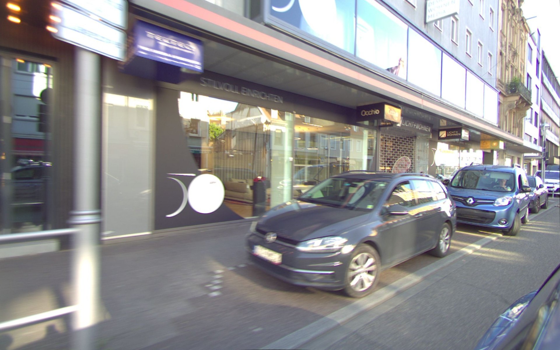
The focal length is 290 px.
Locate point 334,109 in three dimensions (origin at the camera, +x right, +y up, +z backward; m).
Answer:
(1.86, 1.92, -9.27)

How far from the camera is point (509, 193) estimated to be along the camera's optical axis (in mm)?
7259

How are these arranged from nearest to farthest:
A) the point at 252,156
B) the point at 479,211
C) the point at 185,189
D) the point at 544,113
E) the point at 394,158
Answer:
the point at 185,189 → the point at 479,211 → the point at 394,158 → the point at 252,156 → the point at 544,113

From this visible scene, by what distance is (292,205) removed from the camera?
4.23 meters

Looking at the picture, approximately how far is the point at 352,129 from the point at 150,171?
790 cm

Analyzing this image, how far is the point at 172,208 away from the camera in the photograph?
5900 millimetres

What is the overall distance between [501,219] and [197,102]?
26.0 feet

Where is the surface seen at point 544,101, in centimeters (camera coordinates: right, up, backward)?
(3489, 884, -3760)

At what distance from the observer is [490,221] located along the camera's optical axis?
23.3ft

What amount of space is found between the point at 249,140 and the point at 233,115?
3.91m

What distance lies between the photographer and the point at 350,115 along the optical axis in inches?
387

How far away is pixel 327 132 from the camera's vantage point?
44.1 feet

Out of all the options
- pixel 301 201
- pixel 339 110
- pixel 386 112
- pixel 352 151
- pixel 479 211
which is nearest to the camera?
pixel 301 201

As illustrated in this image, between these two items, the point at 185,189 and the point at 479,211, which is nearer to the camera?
the point at 185,189

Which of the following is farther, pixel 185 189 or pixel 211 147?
pixel 211 147

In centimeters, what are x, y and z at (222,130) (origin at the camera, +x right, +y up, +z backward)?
(-233, 172, -1257)

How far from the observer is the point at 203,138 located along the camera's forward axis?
13117mm

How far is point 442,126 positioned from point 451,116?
2.66m

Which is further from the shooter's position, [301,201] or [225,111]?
[225,111]

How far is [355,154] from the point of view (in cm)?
1107

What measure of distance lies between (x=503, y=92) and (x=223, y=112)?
2521 centimetres

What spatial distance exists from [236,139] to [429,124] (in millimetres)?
8415

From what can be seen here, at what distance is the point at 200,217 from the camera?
634cm
